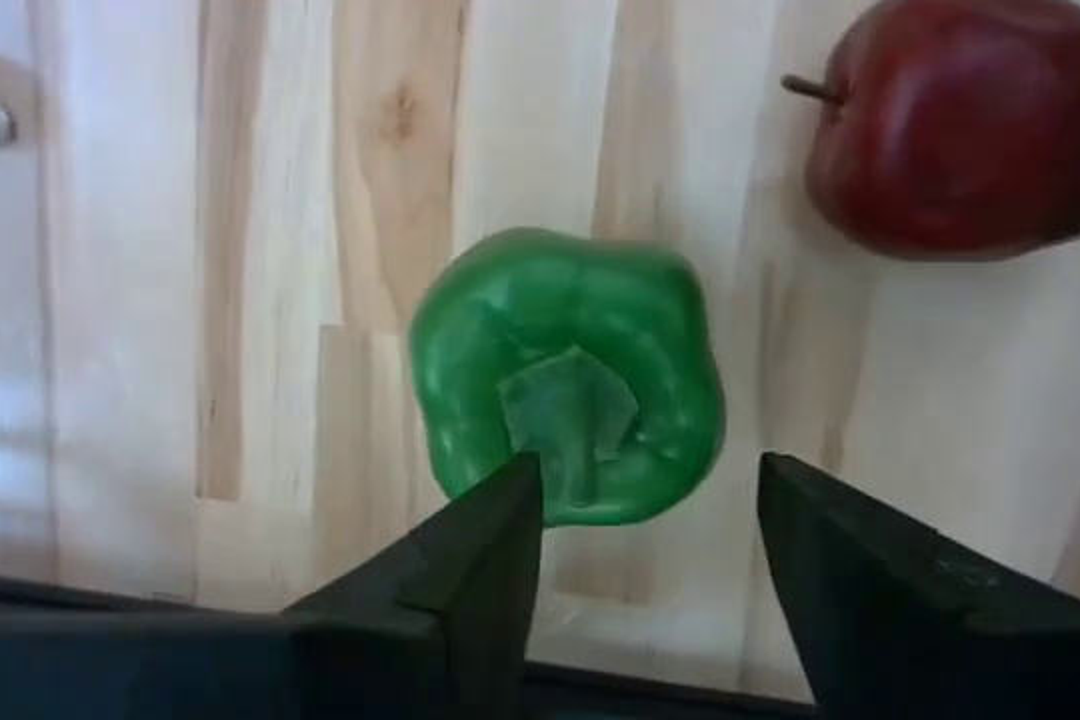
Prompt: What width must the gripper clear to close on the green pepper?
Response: 6.3 cm

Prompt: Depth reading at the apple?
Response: 13.4 cm

